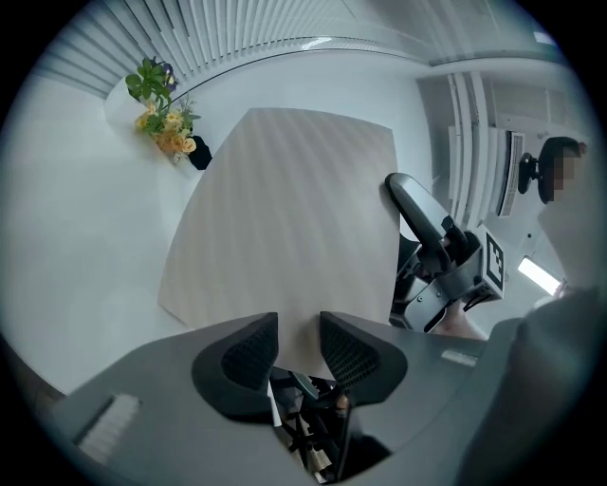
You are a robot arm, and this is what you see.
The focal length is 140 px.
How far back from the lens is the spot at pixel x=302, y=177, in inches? 4.9
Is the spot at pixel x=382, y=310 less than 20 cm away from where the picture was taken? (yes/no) yes
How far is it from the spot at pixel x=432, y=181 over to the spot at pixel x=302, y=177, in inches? 81.8
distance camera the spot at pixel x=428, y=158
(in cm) 113.1
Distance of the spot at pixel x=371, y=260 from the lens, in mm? 115
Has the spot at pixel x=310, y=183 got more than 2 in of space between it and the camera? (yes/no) yes
